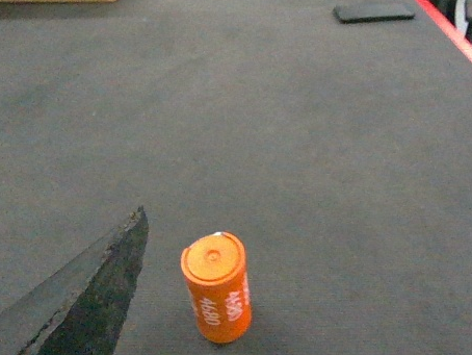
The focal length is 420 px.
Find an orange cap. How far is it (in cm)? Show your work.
Position in the image: (217, 287)
Edges: (190, 296), (247, 280)
Span in pixels = sqrt((247 - 190)^2 + (296 - 280)^2) = 59 px
Physical span ≈ 4.0 cm
Distance from the camera = focal length * physical span / span in pixels = 420 * 4.0 / 59 = 28.5 cm
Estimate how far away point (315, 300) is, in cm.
35.3
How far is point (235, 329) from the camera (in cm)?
31.7
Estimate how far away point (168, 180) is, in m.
0.49
